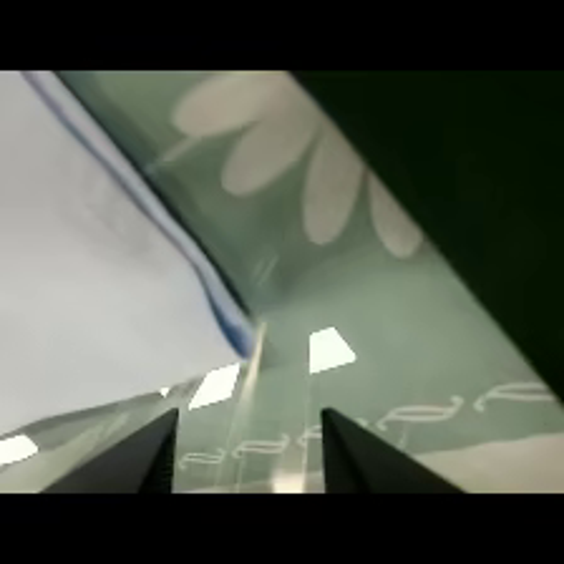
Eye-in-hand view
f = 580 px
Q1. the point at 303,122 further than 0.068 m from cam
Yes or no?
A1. yes

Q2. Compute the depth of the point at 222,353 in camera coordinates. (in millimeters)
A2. Around 243 mm.

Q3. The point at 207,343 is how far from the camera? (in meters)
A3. 0.242 m from the camera.

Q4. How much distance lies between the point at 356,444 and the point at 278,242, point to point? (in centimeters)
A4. ~7.4 cm

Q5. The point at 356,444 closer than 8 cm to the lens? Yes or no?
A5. no

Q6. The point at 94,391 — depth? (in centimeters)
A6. About 29.3 cm.

